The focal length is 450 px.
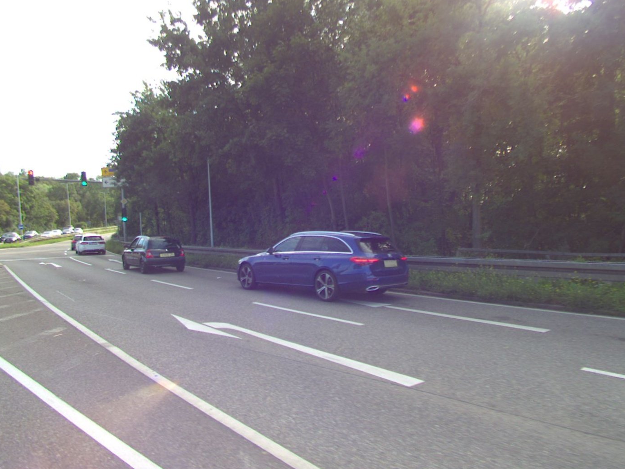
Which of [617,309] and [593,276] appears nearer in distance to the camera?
[617,309]

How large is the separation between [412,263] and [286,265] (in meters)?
2.82

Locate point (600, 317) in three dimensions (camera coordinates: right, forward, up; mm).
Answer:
(4687, 7752, -1317)

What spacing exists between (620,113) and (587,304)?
6.54m

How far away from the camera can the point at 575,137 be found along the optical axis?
47.6ft

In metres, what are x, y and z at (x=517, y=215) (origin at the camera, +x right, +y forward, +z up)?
(6.55, 15.01, 0.61)

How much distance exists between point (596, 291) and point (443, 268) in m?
3.12

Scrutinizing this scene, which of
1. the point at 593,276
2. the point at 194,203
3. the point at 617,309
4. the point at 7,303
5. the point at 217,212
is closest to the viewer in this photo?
the point at 617,309

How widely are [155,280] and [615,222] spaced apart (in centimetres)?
1390

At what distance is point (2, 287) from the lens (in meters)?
12.9

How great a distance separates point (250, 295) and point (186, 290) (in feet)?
7.06

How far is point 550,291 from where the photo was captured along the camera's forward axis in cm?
870

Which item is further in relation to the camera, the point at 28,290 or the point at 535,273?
the point at 28,290

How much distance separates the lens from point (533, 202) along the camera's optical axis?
15.2 meters

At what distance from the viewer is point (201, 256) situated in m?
20.6

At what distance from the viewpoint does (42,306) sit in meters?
9.40

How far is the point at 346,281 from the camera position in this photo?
909 cm

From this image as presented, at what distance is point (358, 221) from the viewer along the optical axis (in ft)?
65.1

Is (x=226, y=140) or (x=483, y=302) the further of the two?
(x=226, y=140)

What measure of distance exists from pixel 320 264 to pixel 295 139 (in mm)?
7502

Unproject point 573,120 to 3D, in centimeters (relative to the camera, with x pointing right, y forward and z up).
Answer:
(729, 1321, 312)

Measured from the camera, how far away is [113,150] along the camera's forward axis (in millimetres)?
29698

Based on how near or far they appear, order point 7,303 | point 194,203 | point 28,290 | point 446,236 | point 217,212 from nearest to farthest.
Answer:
point 7,303
point 28,290
point 446,236
point 217,212
point 194,203
